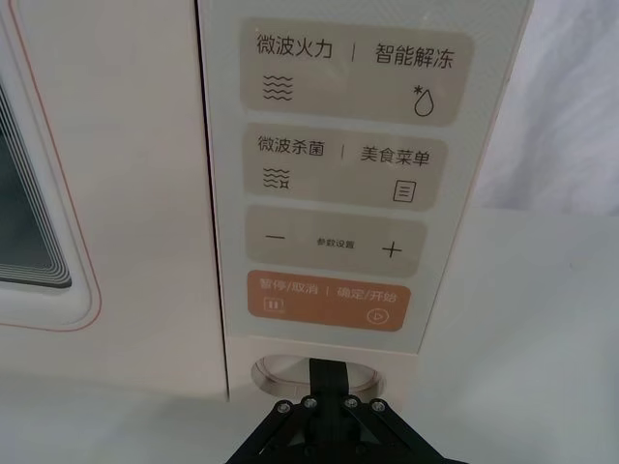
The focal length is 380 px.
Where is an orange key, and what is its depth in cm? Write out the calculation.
Position in the image: (329, 300)
Endpoints: (248, 292), (406, 309)
Apparent span = √((406 − 248)² + (309 − 292)²) = 159 px
Real span ≈ 5.8 cm
Distance from the camera = focal length × real span / apparent span = 380 × 5.8 / 159 = 13.9 cm
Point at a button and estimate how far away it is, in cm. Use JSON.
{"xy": [364, 380], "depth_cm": 17.0}
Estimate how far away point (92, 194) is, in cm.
12.7
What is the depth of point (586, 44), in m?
0.378
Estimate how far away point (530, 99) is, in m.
0.409
